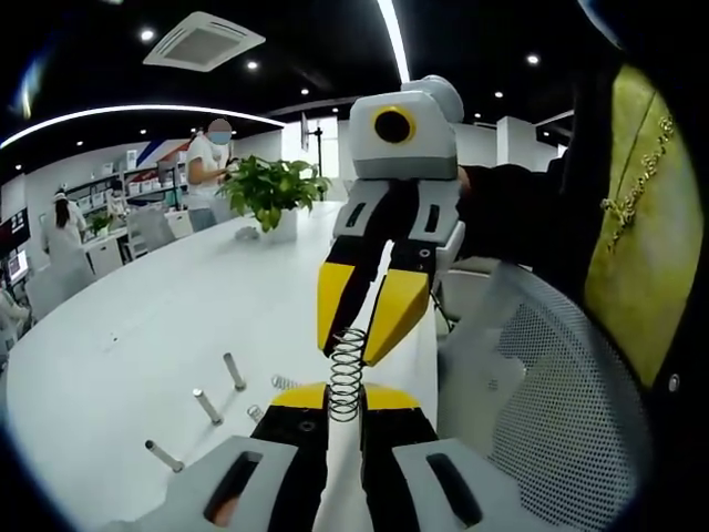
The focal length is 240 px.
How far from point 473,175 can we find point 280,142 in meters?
6.148

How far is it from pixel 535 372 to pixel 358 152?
0.265 metres

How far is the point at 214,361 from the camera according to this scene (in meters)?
0.298

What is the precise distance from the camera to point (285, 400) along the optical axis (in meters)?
0.082

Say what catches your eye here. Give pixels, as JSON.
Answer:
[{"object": "small coiled steel spring", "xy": [346, 371]}]

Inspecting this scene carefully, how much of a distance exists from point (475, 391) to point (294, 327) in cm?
29.9

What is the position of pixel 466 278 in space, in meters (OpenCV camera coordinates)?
(0.701, 0.016, 1.275)

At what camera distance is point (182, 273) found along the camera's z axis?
1.988 ft

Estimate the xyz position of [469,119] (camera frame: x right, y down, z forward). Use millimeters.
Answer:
(2360, -3090, 3404)

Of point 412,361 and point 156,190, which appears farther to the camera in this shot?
point 156,190

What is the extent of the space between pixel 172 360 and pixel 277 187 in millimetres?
606

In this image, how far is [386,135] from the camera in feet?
0.434

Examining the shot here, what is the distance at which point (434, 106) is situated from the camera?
11.1 centimetres

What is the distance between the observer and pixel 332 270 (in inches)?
5.07

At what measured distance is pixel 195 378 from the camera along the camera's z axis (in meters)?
0.261

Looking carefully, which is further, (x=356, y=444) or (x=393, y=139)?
(x=356, y=444)

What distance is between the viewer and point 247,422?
213 millimetres

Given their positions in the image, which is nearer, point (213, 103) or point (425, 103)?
point (425, 103)
